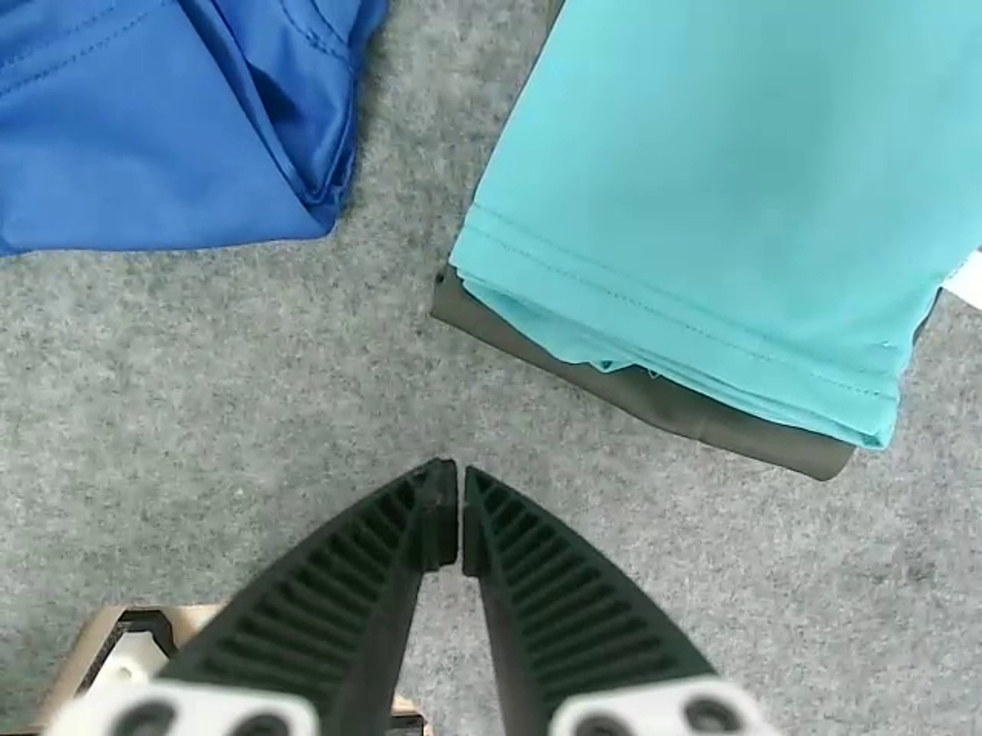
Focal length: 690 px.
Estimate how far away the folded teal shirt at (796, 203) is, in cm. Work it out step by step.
Actual size ≈ 13.4 cm
Endpoints: (526, 84), (953, 273)
Size in pixels = √((953 - 526)² + (273 - 84)²) = 467 px
Depth = focal length × actual size / size in pixels = 690 × 13.4 / 467 = 19.8 cm
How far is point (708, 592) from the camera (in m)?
0.29
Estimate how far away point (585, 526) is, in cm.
27.5
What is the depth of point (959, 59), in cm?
18.3
